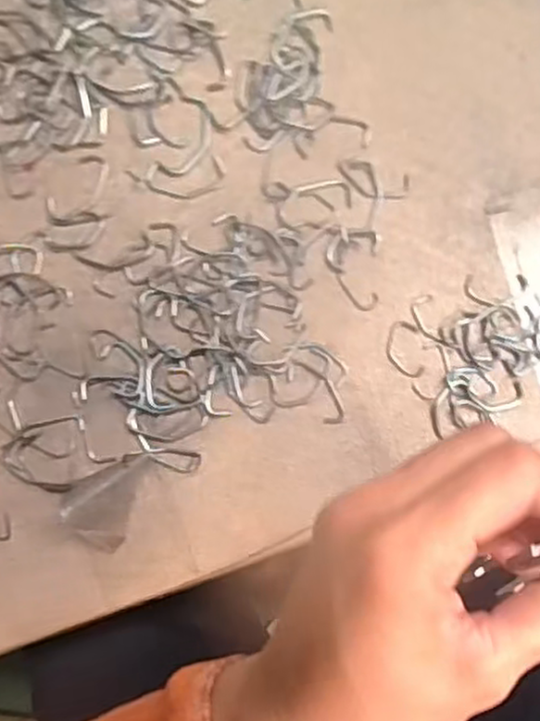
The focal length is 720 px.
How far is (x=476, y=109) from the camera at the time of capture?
0.399 metres

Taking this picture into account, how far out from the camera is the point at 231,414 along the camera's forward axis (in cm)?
37.3

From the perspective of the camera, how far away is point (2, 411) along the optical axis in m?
0.379

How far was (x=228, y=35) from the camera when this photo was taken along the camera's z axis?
0.410 metres

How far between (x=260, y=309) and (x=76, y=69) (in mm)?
145

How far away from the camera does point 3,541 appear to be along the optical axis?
0.366 metres

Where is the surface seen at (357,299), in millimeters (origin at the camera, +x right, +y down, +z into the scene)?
(49, -28, 383)

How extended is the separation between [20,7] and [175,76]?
0.257ft

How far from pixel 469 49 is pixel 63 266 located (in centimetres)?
23.8

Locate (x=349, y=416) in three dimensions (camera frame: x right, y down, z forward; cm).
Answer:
(4.3, 3.1, 37.1)

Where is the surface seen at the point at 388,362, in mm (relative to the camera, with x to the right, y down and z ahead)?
(64, 3, 376)

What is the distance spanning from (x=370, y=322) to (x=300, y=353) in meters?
0.040

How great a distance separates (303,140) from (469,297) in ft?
0.381

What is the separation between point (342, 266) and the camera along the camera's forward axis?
1.267 ft

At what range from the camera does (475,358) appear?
372 millimetres

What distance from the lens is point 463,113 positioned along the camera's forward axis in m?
0.399

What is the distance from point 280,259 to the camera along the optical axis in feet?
1.271

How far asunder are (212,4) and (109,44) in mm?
55
